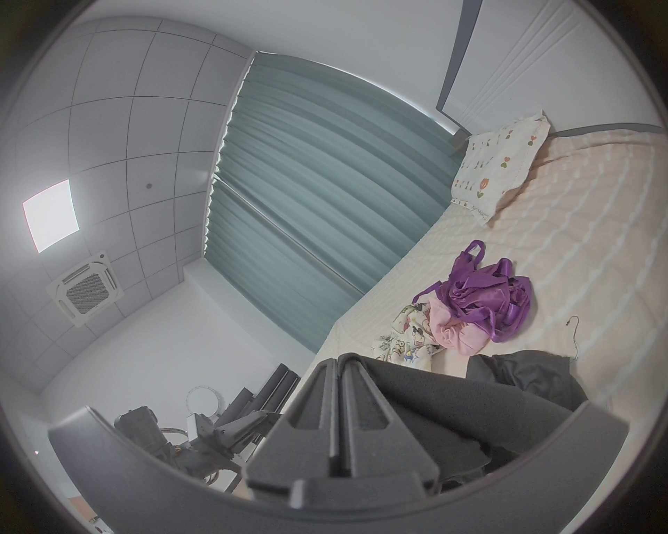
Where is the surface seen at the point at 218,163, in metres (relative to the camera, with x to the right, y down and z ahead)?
(-1.542, -1.388, 1.954)

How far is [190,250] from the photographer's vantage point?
2585 mm

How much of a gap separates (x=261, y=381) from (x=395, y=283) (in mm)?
2634

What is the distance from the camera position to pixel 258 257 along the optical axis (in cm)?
237.8

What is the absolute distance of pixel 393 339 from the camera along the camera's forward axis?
17.57 inches

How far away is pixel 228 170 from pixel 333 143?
1.45 m

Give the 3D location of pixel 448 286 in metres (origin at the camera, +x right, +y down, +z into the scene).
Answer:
(0.289, 0.049, 0.407)

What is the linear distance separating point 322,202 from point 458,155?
1252mm

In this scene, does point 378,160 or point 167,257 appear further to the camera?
point 167,257

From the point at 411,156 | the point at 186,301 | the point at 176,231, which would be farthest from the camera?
the point at 186,301

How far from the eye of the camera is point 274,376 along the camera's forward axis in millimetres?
2362

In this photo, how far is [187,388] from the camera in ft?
5.96

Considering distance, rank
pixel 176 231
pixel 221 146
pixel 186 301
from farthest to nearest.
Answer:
pixel 186 301 → pixel 176 231 → pixel 221 146

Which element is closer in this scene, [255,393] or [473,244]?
[473,244]

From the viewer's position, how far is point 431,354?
348mm

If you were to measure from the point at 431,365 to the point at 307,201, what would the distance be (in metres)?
1.74

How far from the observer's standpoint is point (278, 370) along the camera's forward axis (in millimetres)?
2452

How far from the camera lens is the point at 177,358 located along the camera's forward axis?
1.99 meters

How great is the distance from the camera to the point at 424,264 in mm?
825

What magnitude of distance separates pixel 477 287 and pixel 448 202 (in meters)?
1.32

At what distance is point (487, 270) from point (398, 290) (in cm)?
60.3

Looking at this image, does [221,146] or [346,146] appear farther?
[221,146]

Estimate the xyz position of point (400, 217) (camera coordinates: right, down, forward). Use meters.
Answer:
(0.591, -0.439, 1.505)
